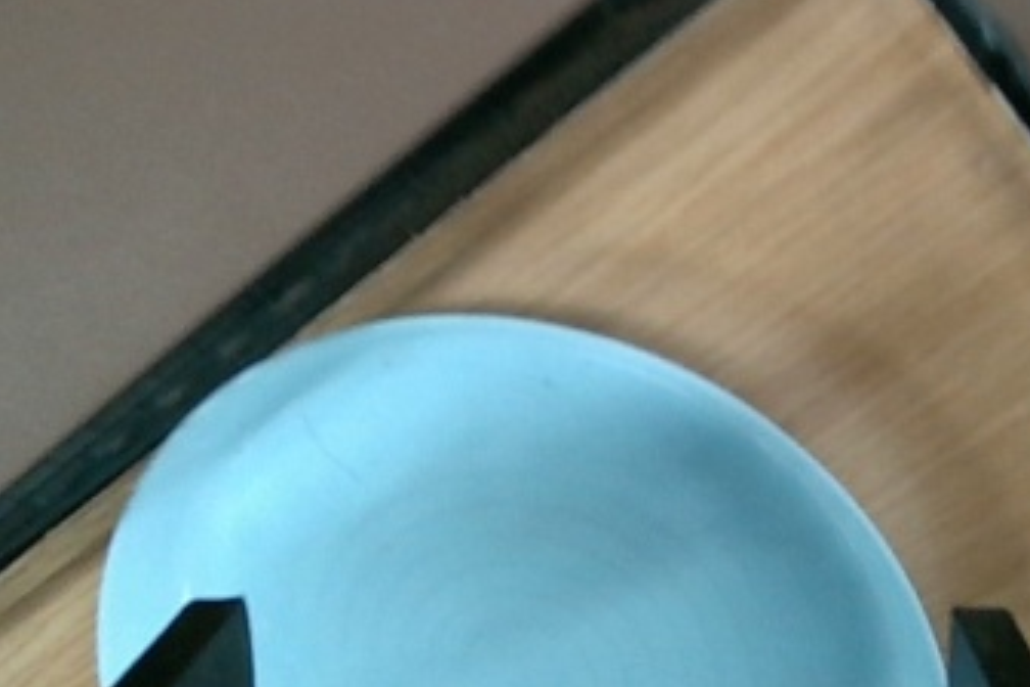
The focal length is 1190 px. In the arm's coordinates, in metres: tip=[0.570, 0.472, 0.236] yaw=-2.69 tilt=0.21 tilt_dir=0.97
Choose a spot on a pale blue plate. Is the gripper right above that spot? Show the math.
Pale blue plate: pixel (599, 670)
Spot straight below the gripper: (696, 441)
Error right in the image: about -0.020 m
Error up in the image: about -0.051 m
Image right, in the arm's axes = (cos(yaw), sin(yaw)) = (cos(-2.69), sin(-2.69)) = (-0.900, -0.436)
Image up, in the arm's axes = (-sin(yaw), cos(yaw)) = (0.436, -0.900)
Move = error right * image right + error up * image up = -0.020 * (-0.900, -0.436) + (-0.051) * (0.436, -0.900) = (-0.004, 0.055) m
Target = tip + move = (0.570, 0.472) + (-0.004, 0.055) = (0.566, 0.527) m
Length of the move = sqrt((-0.004)^2 + 0.055^2) = 0.055 m
Lined up (within 0.02 m)? 0.055 >= 0.02, so no
